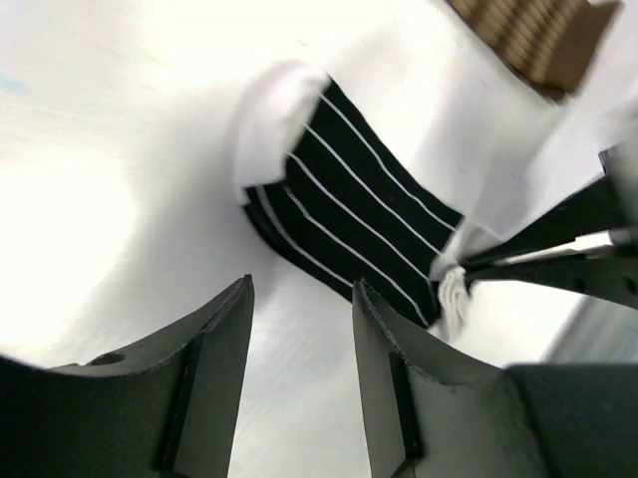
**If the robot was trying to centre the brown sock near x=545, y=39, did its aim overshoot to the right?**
No.

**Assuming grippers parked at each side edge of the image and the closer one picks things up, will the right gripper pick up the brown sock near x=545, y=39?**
Yes.

